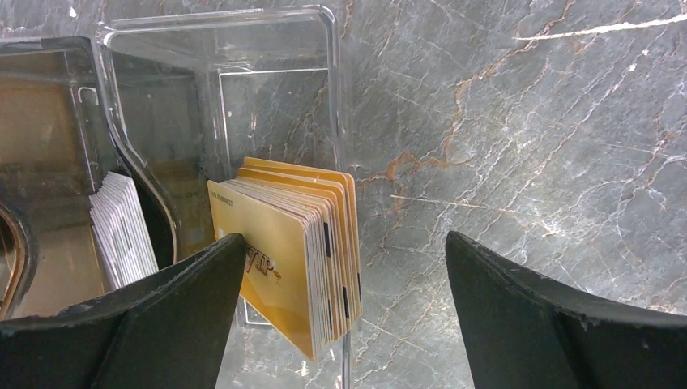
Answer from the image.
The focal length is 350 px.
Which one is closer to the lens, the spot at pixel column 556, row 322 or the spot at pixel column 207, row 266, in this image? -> the spot at pixel column 556, row 322
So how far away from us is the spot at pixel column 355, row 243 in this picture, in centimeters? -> around 12.6 cm
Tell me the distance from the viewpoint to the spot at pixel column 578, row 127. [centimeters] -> around 15.6 cm
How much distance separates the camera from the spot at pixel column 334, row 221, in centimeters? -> around 12.0 cm
